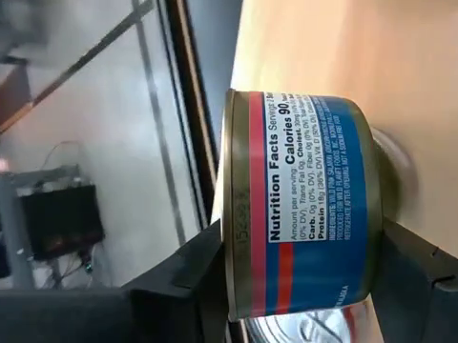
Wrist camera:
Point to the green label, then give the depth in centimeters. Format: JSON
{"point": null, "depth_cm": null}
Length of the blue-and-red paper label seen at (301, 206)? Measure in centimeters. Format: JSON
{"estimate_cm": 6.4}
